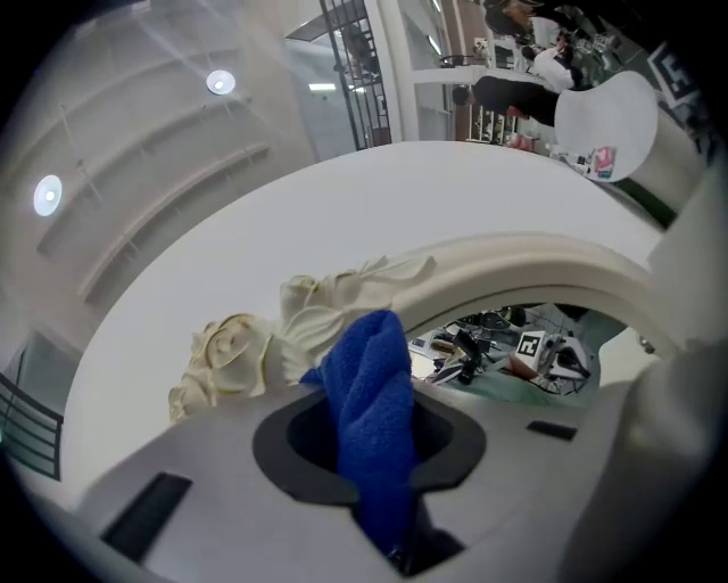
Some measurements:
Prompt: What depth does the camera see the cloth at 372,392 at? (Unit: cm) Round it. Answer in JSON.
Response: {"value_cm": 7}

Prompt: What's nearer the camera in this picture, the point at 471,295 or the point at 278,362? Answer in JSON.
Response: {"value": "point at 278,362"}

Prompt: Checking: how far is the point at 408,302 from my camera right now? (Unit: cm) Round it. Answer in JSON.
Response: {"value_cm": 11}

Prompt: What's the camera depth reading for the point at 344,287? (Unit: cm) Round it. Answer in JSON.
Response: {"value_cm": 11}

